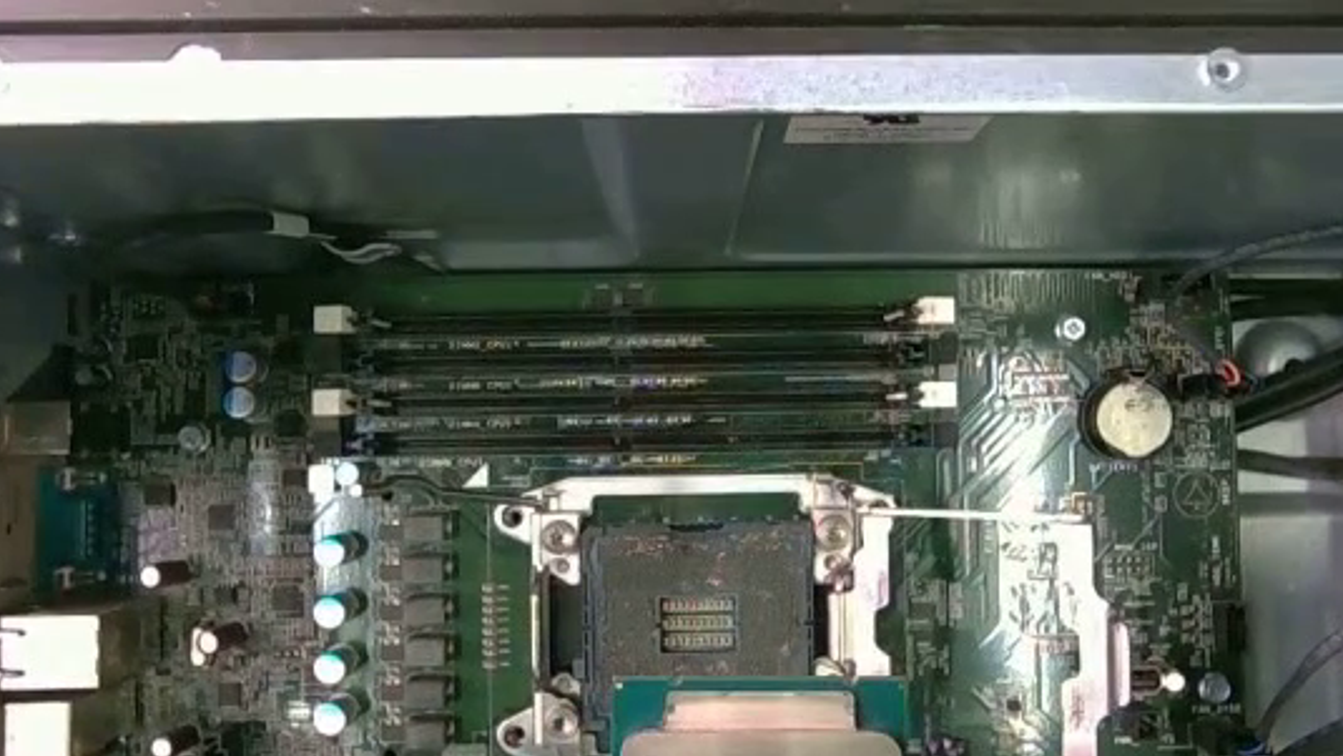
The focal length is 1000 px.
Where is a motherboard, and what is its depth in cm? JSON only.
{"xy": [382, 521], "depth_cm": 25.6}
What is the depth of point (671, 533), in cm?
25.5
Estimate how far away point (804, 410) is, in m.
0.26
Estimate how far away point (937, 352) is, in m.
0.25
